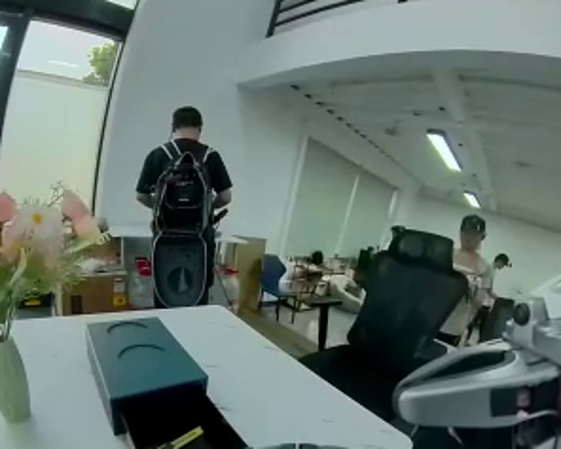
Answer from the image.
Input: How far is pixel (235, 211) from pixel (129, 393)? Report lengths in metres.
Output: 3.19
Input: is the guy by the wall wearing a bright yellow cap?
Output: No, his cap is black.
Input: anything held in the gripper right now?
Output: Nothing that I can see.
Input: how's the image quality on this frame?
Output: It's a bit soft and low-res with wide-angle distortion, but bright enough to make out the room.
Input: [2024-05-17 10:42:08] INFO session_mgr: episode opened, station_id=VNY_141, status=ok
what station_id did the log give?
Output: The station_id in the log is VNY_141.
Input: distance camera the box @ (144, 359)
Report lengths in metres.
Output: 0.40
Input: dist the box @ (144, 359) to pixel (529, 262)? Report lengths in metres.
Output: 6.00
